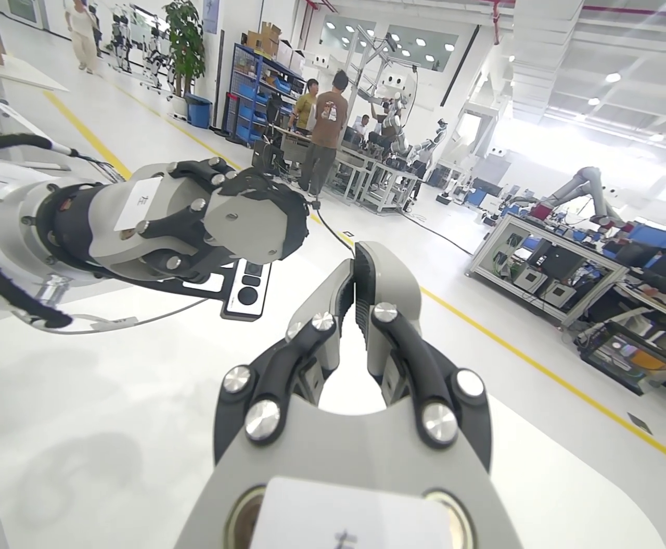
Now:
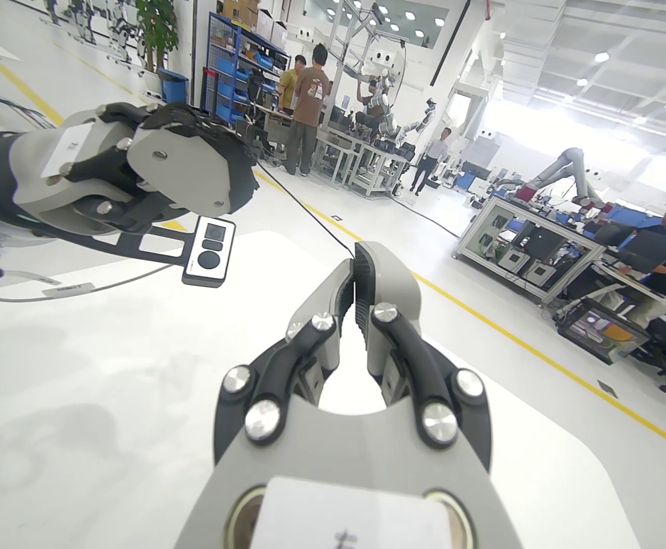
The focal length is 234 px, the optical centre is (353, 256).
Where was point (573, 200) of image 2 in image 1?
[591, 219]
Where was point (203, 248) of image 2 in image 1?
[242, 284]
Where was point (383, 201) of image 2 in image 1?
[394, 217]
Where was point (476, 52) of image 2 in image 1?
[486, 74]
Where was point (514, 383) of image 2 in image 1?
[535, 412]
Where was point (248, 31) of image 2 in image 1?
[269, 60]
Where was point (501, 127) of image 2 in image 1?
[512, 144]
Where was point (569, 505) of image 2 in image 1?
out of view
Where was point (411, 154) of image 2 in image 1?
[422, 172]
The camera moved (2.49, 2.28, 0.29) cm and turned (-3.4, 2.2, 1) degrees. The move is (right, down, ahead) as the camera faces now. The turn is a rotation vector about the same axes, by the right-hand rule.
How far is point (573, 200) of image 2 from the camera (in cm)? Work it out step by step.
Same point in image 1: (591, 219)
Lens distortion: small
Without the rotation = (591, 219) rotated by (3.4, -2.2, -1) degrees = (575, 202)
Disparity in x = 575 − 573 = 2 px, too small to triangulate
Depth ≈ 277.7 cm
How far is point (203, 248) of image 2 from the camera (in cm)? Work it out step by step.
Same point in image 1: (242, 284)
Lens distortion: small
Without the rotation = (242, 284) rotated by (3.4, -2.2, -1) degrees = (232, 272)
Disparity in x = 232 − 203 = 29 px
Pixels from centre = 232 − 353 = -121 px
Depth = (focal length × move right − pixels from centre × move ahead) / disparity = (234 × 2.49 − (-121) × 0.29) / 29 = (582.66 − (-35.09)) / 29 = 617.75 / 29 = 21.3 cm
